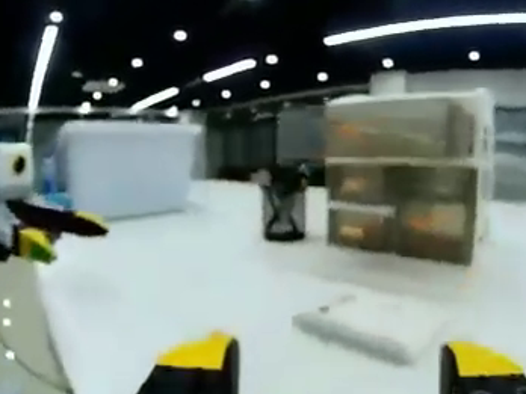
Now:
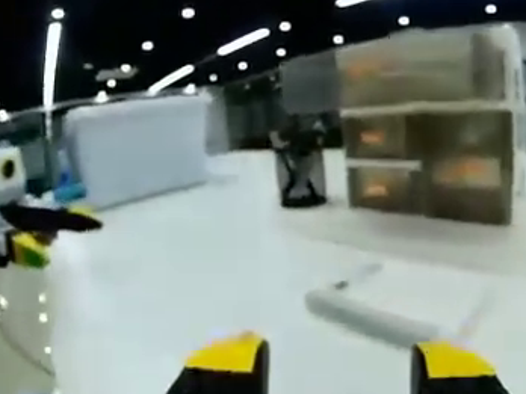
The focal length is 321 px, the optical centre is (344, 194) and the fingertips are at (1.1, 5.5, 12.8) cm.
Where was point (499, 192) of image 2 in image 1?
[463, 237]
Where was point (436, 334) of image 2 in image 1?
[403, 352]
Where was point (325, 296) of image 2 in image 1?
[310, 318]
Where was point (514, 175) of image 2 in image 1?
[477, 223]
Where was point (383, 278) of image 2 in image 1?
[356, 306]
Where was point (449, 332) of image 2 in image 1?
[414, 351]
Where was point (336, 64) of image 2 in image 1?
[323, 114]
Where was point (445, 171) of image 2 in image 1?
[415, 216]
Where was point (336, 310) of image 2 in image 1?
[320, 329]
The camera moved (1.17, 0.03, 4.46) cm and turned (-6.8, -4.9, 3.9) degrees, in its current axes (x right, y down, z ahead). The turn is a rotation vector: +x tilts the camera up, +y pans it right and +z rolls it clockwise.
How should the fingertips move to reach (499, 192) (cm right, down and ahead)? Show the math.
Same point in image 1: (463, 237)
Lens distortion: too large to triangulate
Estimated depth ≈ 32.8 cm
Right of the camera ≈ 17.2 cm
Down from the camera ≈ -0.3 cm
Offset = (right, down, depth) - fingertips = (17.2, -0.3, 32.8) - (1.1, 5.5, 12.8) = (16.1, -5.8, 20.0) cm
Between the fingers? no
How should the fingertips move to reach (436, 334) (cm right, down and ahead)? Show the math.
Same point in image 1: (403, 352)
Lens distortion: too large to triangulate
Estimated depth ≈ 16.9 cm
Right of the camera ≈ 5.3 cm
Down from the camera ≈ 8.2 cm
Offset = (right, down, depth) - fingertips = (5.3, 8.2, 16.9) - (1.1, 5.5, 12.8) = (4.2, 2.7, 4.1) cm
Between the fingers? no
